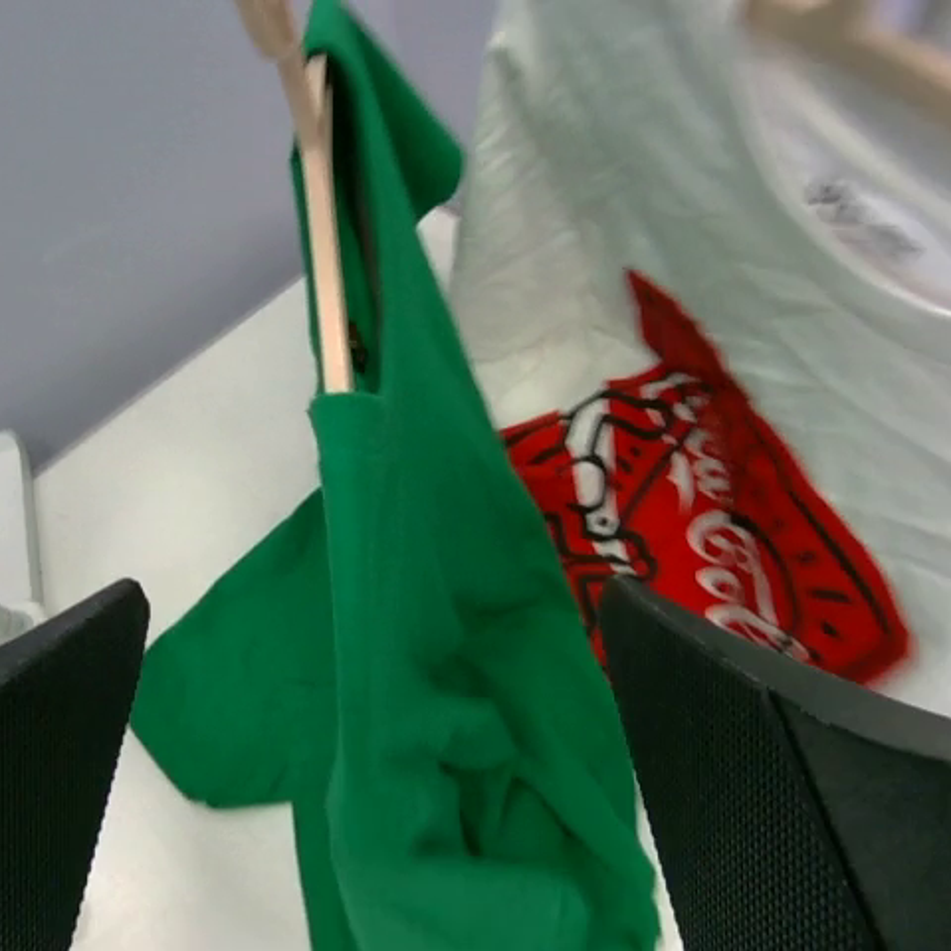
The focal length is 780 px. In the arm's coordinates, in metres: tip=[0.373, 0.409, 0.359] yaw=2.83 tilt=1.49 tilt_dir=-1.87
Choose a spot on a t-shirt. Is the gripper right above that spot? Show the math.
T-shirt: at (702, 179)
Going straight down, the gripper lands at: (479, 868)
Offset right in the picture ≈ 0.133 m
Offset up in the picture ≈ 0.246 m
Picture right, in the arm's axes = (cos(yaw), sin(yaw)) = (cos(2.83), sin(2.83)) = (-0.952, 0.307)
Picture up, in the arm's axes = (-sin(yaw), cos(yaw)) = (-0.307, -0.952)
Move = offset right × picture right + offset up × picture up = 0.133 × (-0.952, 0.307) + 0.246 × (-0.307, -0.952) = (-0.202, -0.193) m
Target = tip + move = (0.373, 0.409) + (-0.202, -0.193) = (0.171, 0.216) m
Length of the move = √((-0.202)² + (-0.193)²) = 0.279 m
Lined up (within 0.02 m)? 0.279 ≥ 0.02, so no
